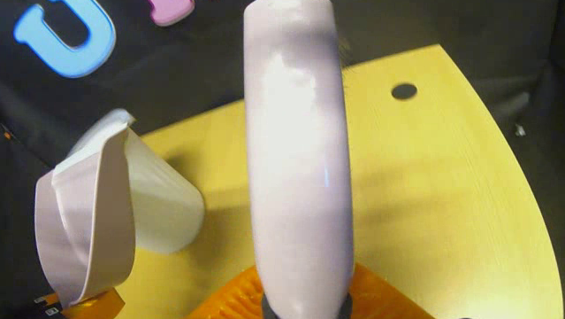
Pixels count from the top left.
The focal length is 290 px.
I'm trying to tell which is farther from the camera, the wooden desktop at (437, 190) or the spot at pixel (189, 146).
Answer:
the spot at pixel (189, 146)
